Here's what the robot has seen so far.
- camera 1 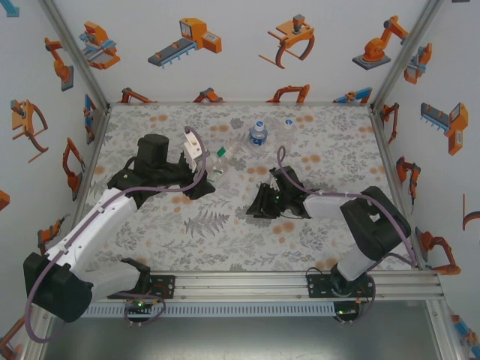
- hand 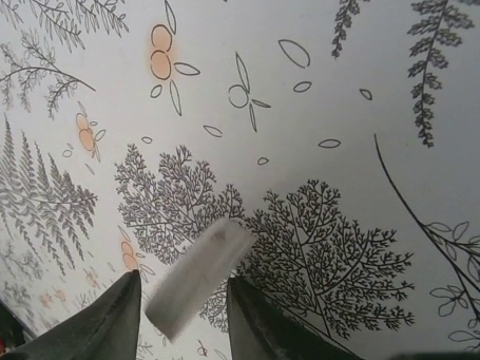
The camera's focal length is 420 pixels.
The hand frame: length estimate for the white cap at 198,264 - 4.3 cm
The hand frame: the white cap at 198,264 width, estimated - 1.5 cm
